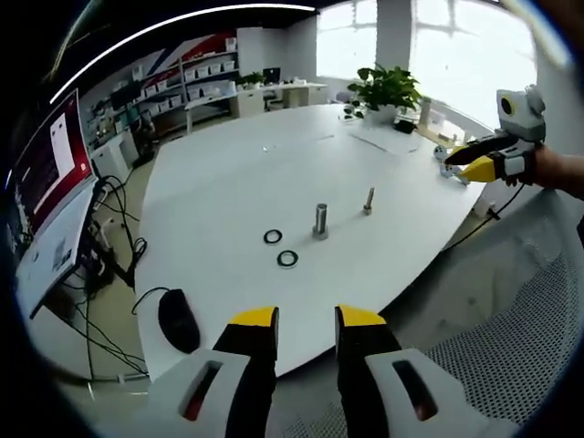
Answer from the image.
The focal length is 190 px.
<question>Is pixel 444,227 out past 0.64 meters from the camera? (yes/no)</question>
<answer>No.</answer>
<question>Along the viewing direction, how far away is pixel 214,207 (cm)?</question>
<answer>That's 42 centimeters.</answer>
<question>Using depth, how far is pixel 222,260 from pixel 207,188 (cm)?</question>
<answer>Approximately 26 centimeters.</answer>
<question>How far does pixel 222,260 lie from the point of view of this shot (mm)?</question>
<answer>That's 321 millimeters.</answer>
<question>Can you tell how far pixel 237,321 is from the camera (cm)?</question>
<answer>It's 9 centimeters away.</answer>
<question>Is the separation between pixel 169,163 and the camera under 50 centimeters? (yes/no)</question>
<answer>No.</answer>
